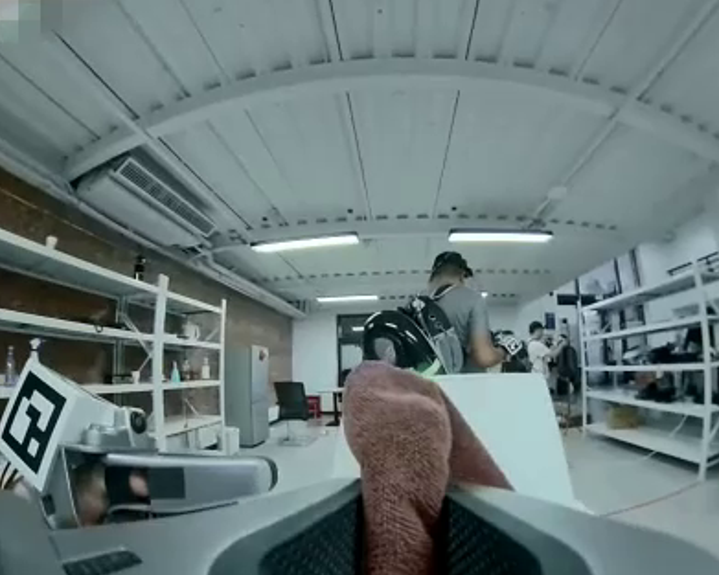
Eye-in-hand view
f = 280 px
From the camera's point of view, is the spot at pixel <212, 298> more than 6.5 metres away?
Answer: no
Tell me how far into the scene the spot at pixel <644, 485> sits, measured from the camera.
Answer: Looks like 1.14 metres.
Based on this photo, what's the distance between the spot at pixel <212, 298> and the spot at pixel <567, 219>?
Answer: Approximately 5.08 metres.
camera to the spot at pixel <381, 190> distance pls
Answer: 2.85 metres or so.
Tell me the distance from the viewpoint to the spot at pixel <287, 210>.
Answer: Roughly 3.23 metres.
